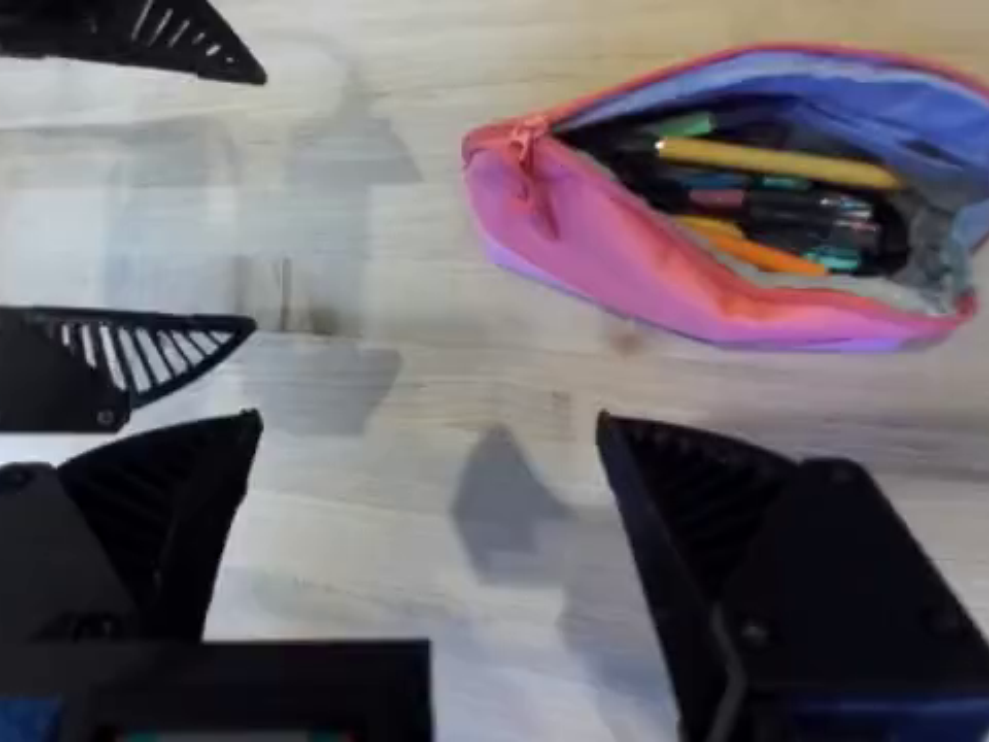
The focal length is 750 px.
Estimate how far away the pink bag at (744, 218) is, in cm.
28.7
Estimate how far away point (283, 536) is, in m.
0.423
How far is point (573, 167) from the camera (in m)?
0.304
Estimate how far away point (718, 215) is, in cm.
33.5
